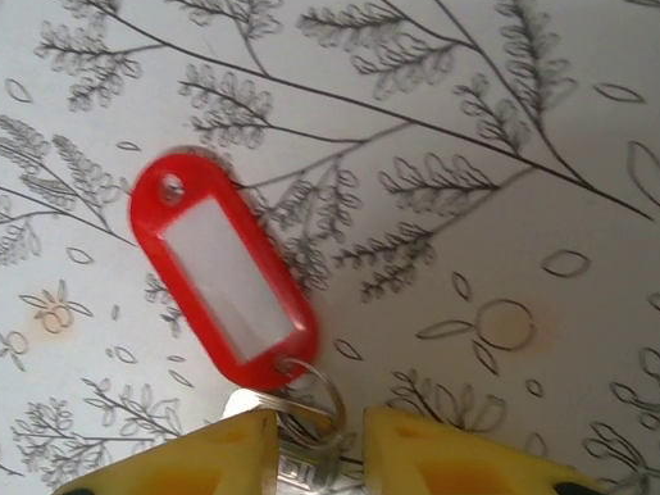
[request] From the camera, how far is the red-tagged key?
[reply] 9.6 centimeters
